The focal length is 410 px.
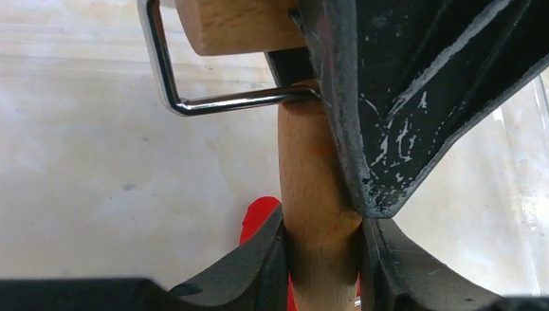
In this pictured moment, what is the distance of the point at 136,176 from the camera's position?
0.209 m

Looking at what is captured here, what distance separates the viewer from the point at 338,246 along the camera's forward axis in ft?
0.379

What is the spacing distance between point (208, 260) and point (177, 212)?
2.7cm

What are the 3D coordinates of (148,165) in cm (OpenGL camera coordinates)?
(-6.1, -0.5, -21.2)

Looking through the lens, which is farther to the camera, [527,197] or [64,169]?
[527,197]

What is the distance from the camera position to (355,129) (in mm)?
77

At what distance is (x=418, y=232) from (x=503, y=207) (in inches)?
2.39

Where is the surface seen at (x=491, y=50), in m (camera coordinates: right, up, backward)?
(0.045, 0.022, -0.080)

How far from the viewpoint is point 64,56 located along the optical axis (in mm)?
226

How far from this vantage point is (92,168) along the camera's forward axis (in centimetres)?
20.8

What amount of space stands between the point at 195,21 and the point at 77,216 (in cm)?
15.6

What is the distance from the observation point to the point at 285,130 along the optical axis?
0.100m

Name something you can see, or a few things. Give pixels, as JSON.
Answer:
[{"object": "metal bracket", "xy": [171, 74]}]

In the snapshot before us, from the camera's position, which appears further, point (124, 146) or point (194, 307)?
point (124, 146)

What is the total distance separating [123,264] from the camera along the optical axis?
0.195m

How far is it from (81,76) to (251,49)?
17.5 centimetres

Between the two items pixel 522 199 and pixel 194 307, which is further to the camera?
pixel 522 199

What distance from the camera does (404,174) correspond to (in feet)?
0.306
